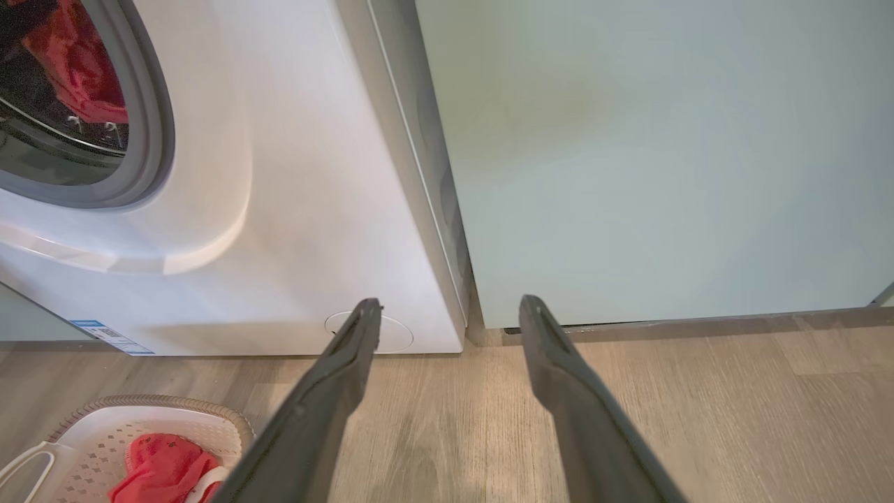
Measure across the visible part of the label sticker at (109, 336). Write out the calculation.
True size ≈ 10.6 cm
Edges: (80, 320), (143, 354)
Size in the image = sqrt((143 - 80)^2 + (354 - 320)^2) = 72 px
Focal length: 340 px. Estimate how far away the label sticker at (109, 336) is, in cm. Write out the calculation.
Distance = focal length * true size / size in the image = 340 * 10.6 / 72 = 50.1 cm
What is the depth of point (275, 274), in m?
0.350
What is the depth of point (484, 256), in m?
0.311
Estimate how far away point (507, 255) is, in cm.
30.8
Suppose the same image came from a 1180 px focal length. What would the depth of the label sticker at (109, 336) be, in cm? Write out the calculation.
Distance = focal length * true size / size in the image = 1180 * 10.6 / 72 = 173.7 cm
